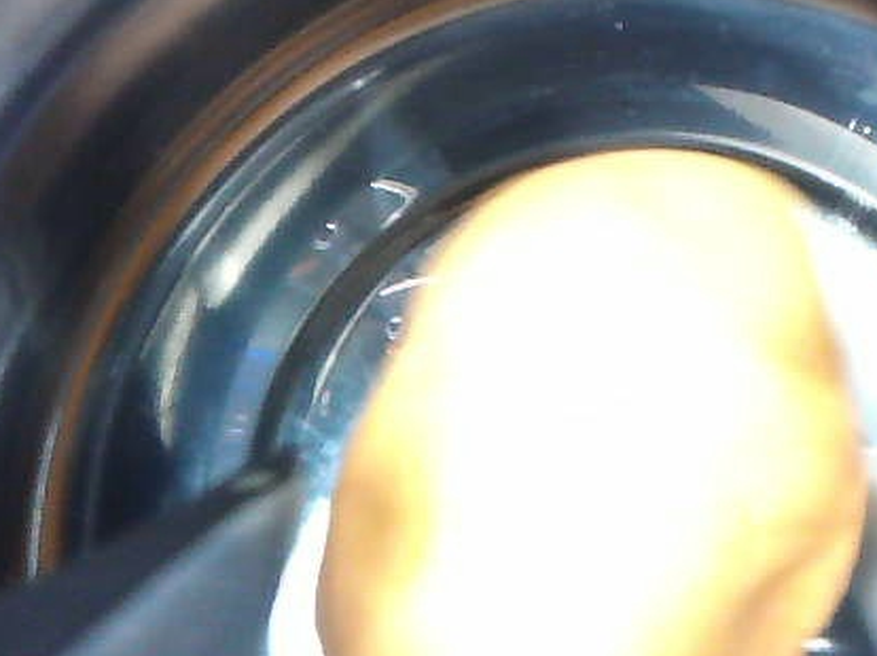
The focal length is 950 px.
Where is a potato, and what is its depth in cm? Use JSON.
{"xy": [596, 458], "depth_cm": 8.8}
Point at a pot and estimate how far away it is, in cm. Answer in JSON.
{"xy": [79, 98], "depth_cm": 12.8}
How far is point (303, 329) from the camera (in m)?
0.16
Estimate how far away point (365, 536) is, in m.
0.09
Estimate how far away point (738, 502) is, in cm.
8.7
